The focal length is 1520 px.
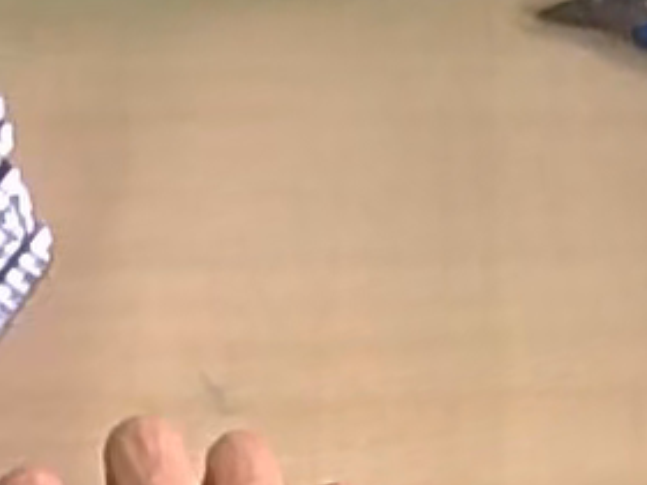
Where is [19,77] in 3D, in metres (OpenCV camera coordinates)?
(-0.102, -0.055, 0.538)

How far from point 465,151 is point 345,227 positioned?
49 mm

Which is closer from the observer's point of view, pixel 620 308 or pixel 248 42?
pixel 620 308

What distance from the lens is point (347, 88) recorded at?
534 mm

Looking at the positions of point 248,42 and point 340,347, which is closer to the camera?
point 340,347

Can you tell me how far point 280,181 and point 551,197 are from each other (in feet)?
0.295

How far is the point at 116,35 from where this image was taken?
0.555m

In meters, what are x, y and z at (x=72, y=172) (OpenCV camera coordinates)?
(-0.081, -0.022, 0.514)

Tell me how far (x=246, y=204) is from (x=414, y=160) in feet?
0.189

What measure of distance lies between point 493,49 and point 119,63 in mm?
130

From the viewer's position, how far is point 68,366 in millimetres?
472

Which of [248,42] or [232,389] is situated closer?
[232,389]

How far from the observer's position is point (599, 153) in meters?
0.500

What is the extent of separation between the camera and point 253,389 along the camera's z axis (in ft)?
1.531

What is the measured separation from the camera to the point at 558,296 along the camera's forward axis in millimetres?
474

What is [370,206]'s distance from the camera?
505 millimetres

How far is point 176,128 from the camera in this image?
20.74 inches

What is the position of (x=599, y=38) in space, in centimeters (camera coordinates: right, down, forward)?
(9.6, -7.1, 53.2)

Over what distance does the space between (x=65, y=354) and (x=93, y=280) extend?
2.8 cm

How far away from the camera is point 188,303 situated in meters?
0.486
